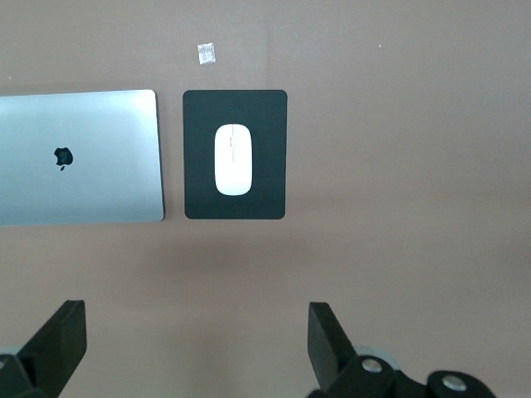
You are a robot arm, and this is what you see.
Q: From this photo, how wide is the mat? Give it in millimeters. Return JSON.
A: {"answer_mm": 162}
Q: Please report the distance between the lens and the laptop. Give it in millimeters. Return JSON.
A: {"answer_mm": 605}
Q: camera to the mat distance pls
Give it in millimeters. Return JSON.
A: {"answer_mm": 616}
